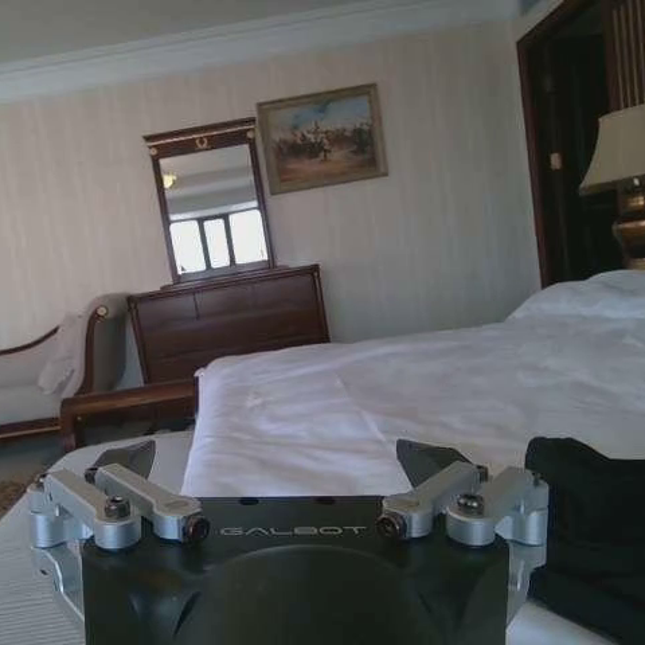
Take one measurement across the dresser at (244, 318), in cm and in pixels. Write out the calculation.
Actual span ≈ 113.7 cm
Opposite edges: (136, 340), (322, 303)
Span in the image = √((322 − 136)² + (340 − 303)²) = 190 px
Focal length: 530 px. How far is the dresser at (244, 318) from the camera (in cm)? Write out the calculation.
Depth = focal length × actual span ÷ span in the image = 530 × 113.7 ÷ 190 = 317.2 cm
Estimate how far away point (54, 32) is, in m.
3.121
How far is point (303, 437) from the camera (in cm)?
88.3
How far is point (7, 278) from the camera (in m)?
3.615
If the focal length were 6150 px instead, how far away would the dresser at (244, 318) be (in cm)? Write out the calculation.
Depth = focal length × actual span ÷ span in the image = 6150 × 113.7 ÷ 190 = 3680.3 cm
